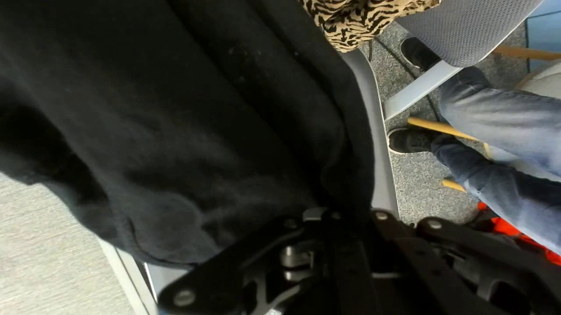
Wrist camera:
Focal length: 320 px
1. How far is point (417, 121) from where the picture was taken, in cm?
139 centimeters.
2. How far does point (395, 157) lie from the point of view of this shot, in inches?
Somewhere near 60 inches.
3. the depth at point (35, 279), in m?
Roughly 1.22 meters.
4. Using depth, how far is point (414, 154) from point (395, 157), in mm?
The distance is about 97 millimeters.
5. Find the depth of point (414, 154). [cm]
Around 153 centimeters.
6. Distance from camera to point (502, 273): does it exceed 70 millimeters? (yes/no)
yes
